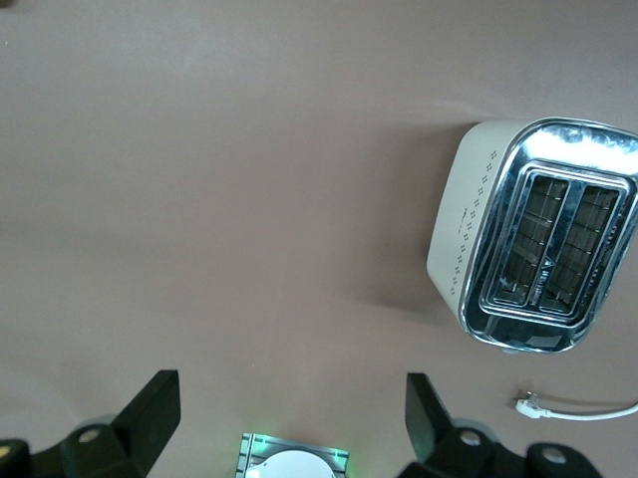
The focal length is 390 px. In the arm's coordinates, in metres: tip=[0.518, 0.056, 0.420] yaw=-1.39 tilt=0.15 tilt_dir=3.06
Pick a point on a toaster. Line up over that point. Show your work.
Toaster: at (527, 239)
Spot straight below the gripper: (321, 208)
Gap right in the picture ≈ 0.234 m
Gap up in the picture ≈ -0.011 m
Picture right, in the arm's axes = (cos(yaw), sin(yaw)) = (cos(-1.39), sin(-1.39)) = (0.180, -0.984)
Picture up, in the arm's axes = (-sin(yaw), cos(yaw)) = (0.984, 0.180)
Move = gap right × picture right + gap up × picture up = 0.234 × (0.180, -0.984) + (-0.011) × (0.984, 0.180) = (0.031, -0.232) m
New position = tip + move = (0.518, 0.056) + (0.031, -0.232) = (0.549, -0.176) m
Distance to move = √(0.031² + (-0.232)²) = 0.234 m
Lined up already (within 0.02 m)? 0.234 ≥ 0.02, so no
